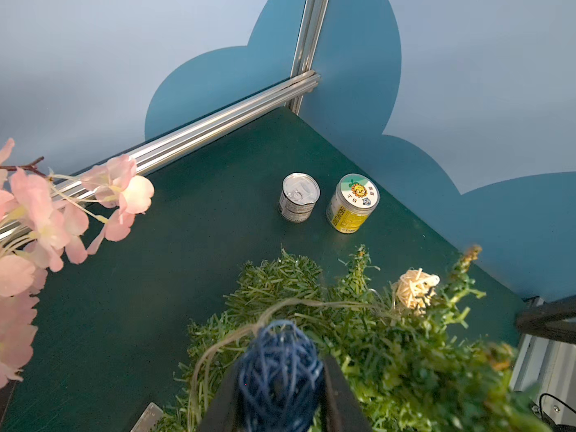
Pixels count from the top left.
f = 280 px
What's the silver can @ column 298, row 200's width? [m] 0.070 metres
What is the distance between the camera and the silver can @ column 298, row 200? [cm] Close to 52.6 centimetres.
